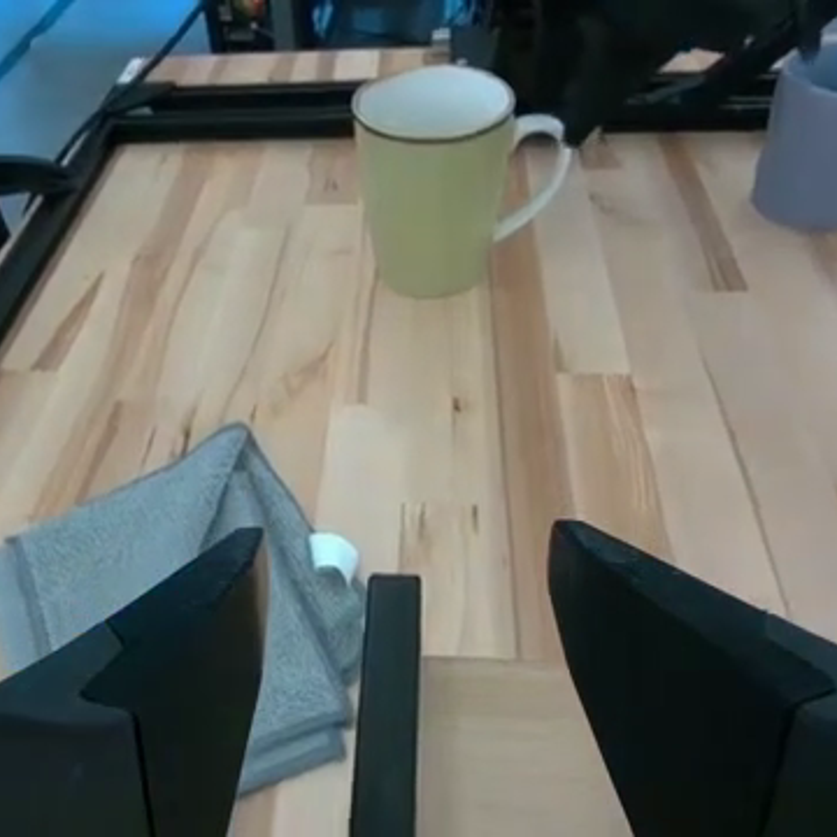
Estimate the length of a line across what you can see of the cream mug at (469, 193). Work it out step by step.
True size ≈ 13.1 cm
Opposite edges: (446, 66), (484, 274)
Size in the image = √((484 - 446)² + (274 - 66)²) = 211 px
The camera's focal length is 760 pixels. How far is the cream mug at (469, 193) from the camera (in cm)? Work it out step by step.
Distance from the camera = focal length × true size / size in the image = 760 × 13.1 / 211 = 47.2 cm
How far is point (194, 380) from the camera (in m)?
0.47
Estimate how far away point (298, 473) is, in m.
0.41
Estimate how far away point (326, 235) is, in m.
0.56
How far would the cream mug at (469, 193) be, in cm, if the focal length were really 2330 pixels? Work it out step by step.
Distance from the camera = focal length × true size / size in the image = 2330 × 13.1 / 211 = 144.7 cm
